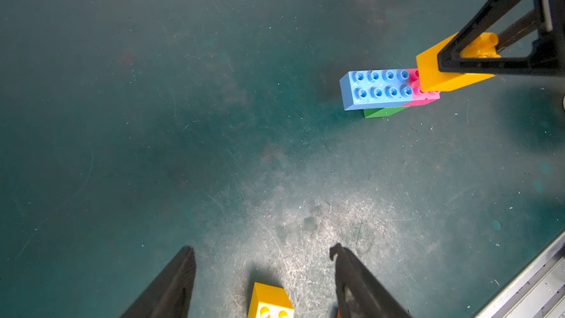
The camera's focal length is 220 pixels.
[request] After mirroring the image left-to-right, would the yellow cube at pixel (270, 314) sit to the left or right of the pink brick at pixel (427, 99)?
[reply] Right.
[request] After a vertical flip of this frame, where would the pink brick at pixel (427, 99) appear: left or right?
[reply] Right.
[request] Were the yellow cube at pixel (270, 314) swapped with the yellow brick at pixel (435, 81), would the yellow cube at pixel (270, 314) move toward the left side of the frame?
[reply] No.
